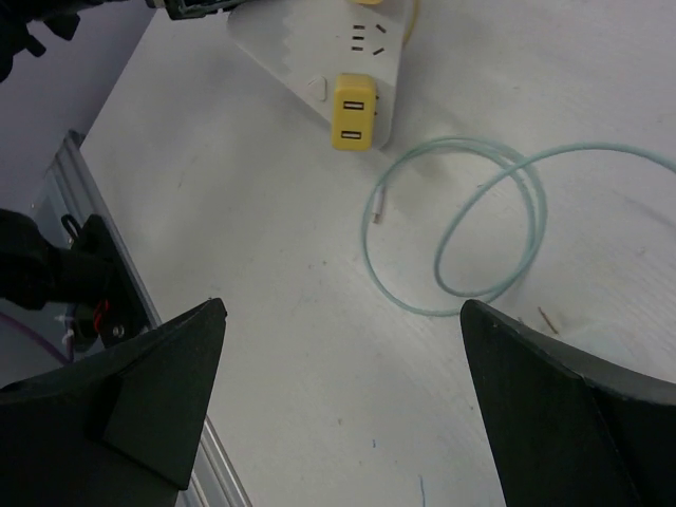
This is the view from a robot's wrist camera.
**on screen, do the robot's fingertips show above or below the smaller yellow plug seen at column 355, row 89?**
Below.

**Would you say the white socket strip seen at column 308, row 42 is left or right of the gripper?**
Left.

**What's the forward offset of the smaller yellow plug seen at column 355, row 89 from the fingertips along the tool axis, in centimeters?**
14.9 cm.

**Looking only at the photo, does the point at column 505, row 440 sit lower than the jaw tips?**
Yes.

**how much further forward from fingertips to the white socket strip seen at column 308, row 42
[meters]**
0.191 m.

